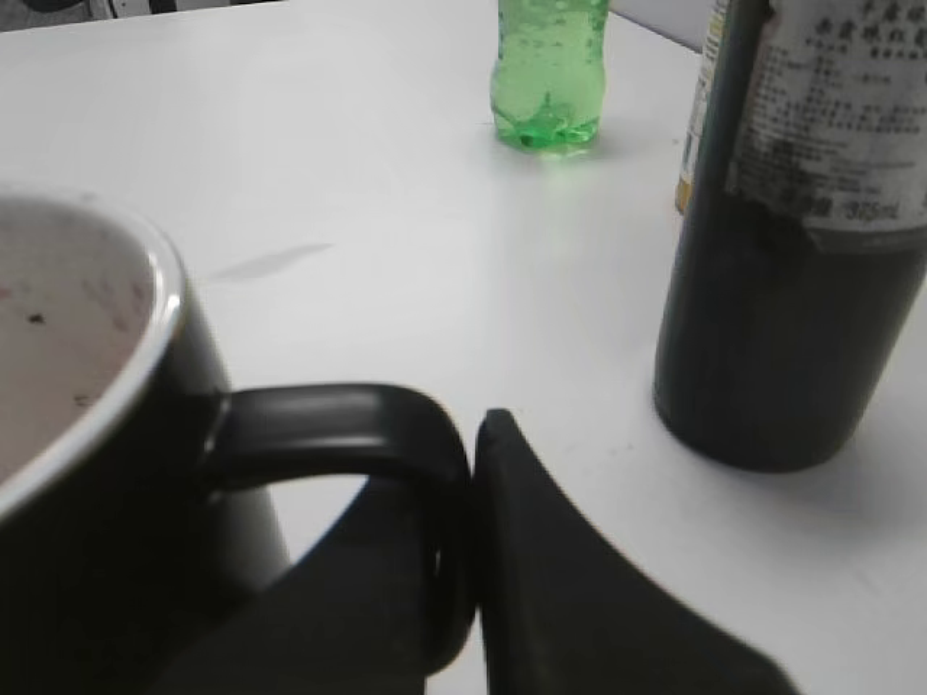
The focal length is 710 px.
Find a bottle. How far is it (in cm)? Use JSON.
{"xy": [548, 76], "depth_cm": 37.9}
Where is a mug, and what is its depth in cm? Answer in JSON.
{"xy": [139, 535], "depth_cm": 7.7}
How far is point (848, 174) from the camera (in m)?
0.148
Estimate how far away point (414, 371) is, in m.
0.248
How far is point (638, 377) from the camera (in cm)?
23.9
